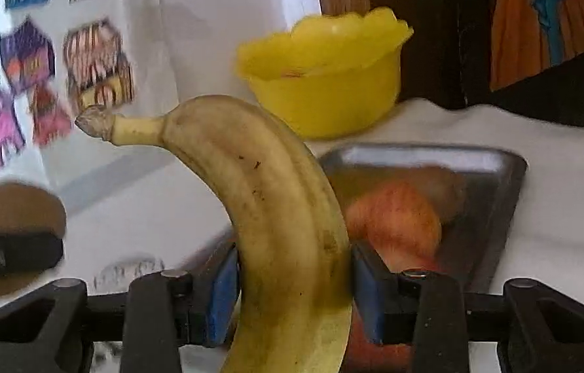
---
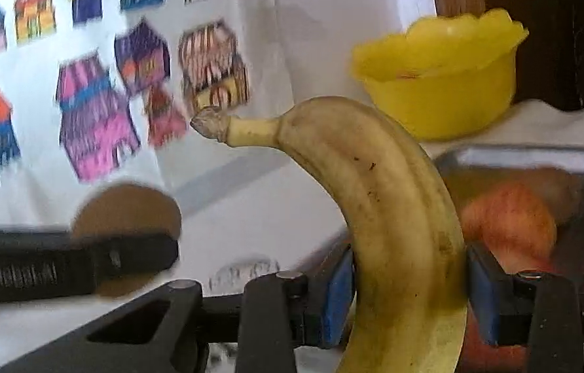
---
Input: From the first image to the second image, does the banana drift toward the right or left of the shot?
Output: right
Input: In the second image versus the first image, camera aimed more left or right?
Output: left
